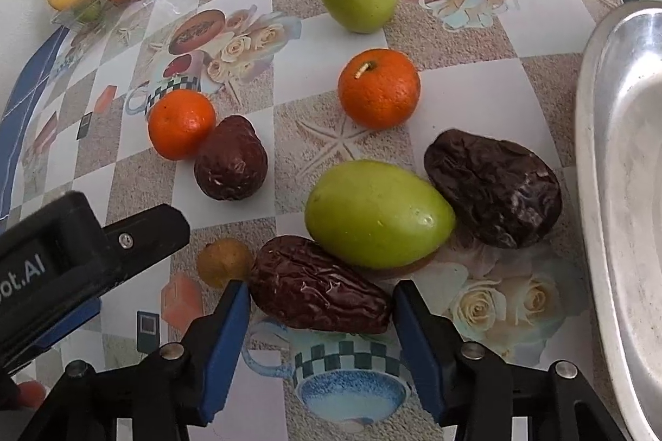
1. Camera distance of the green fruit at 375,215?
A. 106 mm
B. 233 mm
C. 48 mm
A.
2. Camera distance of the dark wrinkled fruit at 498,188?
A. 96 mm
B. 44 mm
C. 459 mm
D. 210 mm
A.
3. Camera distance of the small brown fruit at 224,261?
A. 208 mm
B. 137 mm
B.
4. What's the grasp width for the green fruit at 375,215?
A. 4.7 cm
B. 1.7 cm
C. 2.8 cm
A.
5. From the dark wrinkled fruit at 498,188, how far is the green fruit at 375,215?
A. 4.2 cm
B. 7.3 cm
A.
